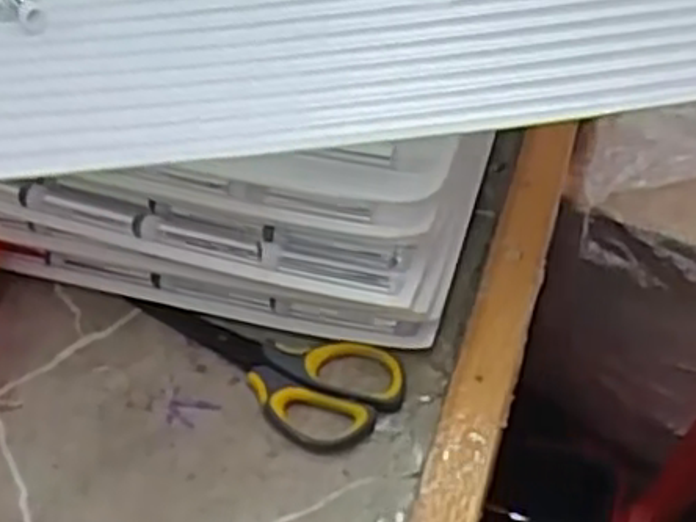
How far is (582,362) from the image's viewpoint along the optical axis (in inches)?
38.81

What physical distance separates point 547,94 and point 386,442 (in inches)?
7.05

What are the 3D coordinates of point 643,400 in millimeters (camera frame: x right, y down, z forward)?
(301, 143, 1011)

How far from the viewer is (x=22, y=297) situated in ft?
1.78

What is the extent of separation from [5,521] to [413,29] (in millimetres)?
308

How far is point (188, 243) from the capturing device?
0.50 metres

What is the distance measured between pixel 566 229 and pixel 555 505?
413 mm

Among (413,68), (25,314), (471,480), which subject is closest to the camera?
(471,480)

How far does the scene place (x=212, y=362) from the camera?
51.1cm

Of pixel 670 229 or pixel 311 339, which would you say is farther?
pixel 670 229

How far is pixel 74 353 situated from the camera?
1.695 ft

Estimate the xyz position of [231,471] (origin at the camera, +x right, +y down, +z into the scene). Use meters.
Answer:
(-0.056, 0.100, 0.472)

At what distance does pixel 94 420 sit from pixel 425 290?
175 mm

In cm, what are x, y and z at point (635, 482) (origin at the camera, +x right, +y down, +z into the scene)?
(32.7, 25.2, 112.4)

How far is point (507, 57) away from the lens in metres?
0.48

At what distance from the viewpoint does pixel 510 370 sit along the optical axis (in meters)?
0.48

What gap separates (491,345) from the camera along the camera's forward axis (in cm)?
49.3

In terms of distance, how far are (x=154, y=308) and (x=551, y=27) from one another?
9.87 inches

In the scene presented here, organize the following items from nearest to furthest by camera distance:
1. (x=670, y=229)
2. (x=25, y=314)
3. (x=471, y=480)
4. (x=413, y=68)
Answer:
(x=471, y=480), (x=413, y=68), (x=25, y=314), (x=670, y=229)

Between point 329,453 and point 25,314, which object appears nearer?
point 329,453

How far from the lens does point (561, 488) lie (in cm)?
113.7

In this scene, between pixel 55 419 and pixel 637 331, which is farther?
pixel 637 331

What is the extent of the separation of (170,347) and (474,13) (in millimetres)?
232
